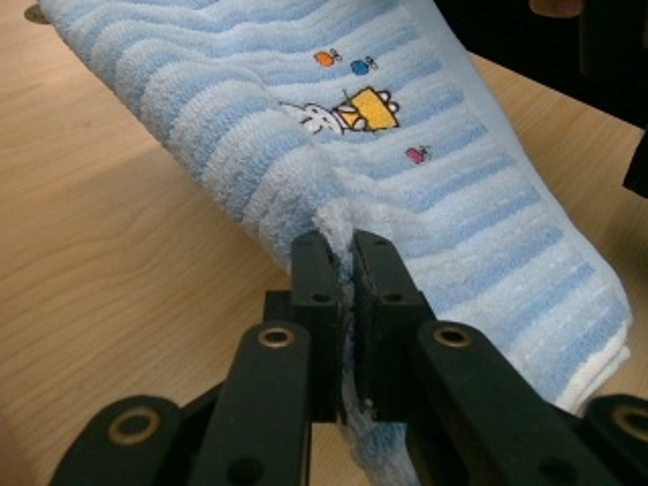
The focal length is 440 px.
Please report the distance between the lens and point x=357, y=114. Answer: 7.5 in.
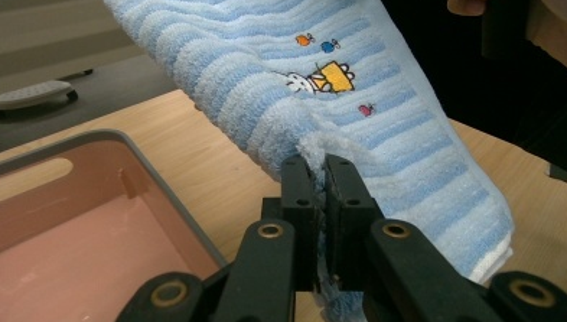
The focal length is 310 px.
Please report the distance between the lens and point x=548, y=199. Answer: 13.8 in.
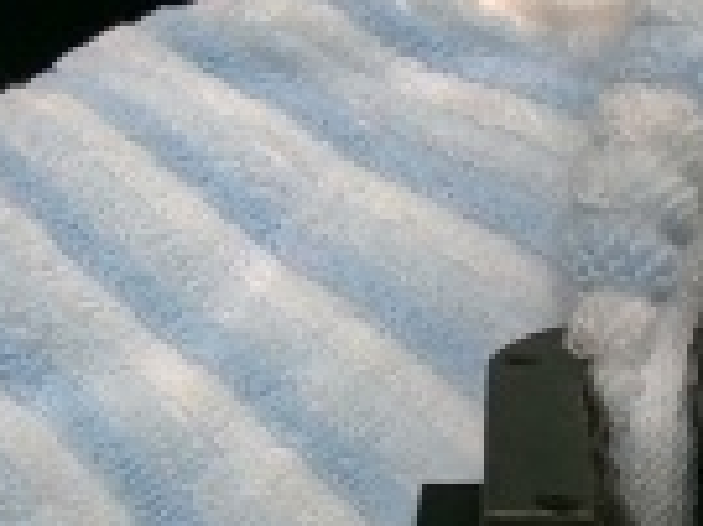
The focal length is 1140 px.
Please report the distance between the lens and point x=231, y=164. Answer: 6.5 in.
